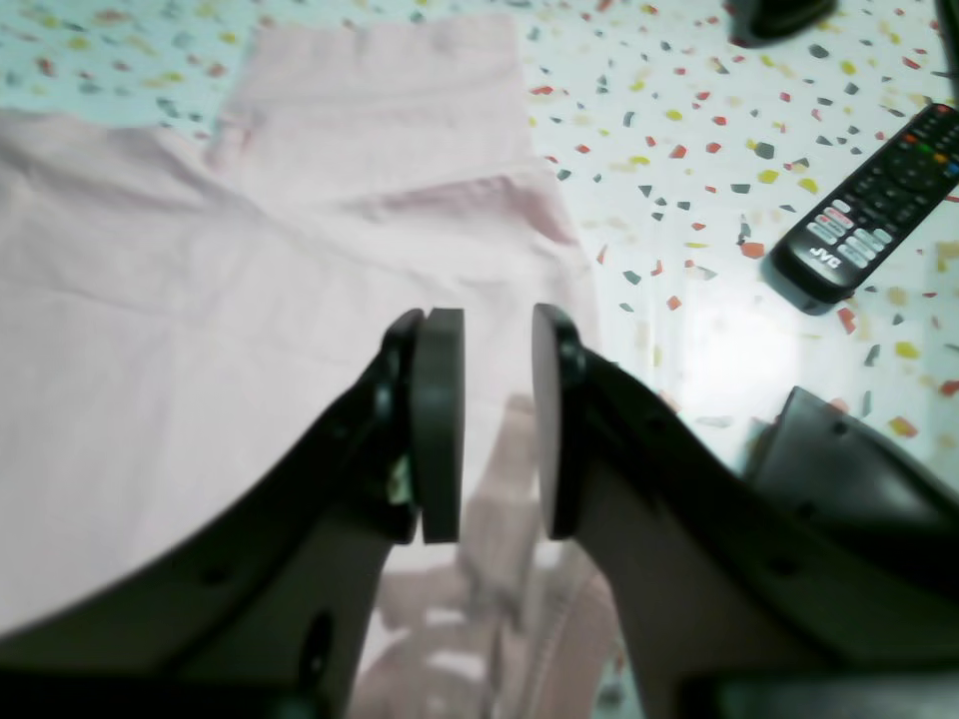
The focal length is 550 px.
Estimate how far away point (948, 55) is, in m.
0.38
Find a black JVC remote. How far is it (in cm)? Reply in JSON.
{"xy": [870, 211], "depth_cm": 29.8}
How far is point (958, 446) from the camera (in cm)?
27.0
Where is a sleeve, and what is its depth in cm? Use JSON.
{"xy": [380, 100], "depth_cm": 34.3}
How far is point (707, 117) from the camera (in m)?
0.34
